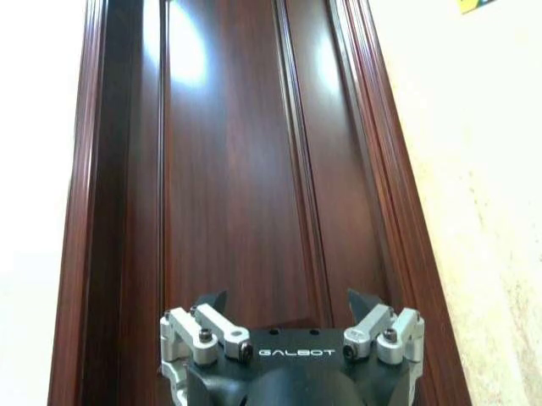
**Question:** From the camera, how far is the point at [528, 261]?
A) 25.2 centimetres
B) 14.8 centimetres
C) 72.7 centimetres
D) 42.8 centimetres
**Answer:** D

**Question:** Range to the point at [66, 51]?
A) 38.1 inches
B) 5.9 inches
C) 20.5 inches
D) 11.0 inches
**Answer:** A

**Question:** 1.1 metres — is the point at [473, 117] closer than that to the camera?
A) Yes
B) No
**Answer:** A

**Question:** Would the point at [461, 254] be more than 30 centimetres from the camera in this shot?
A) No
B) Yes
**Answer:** B

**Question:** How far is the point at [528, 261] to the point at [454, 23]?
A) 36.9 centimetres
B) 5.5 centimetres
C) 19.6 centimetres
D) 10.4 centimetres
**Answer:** A

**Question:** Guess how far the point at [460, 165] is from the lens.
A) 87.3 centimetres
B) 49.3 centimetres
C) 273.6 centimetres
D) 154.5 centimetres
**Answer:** B

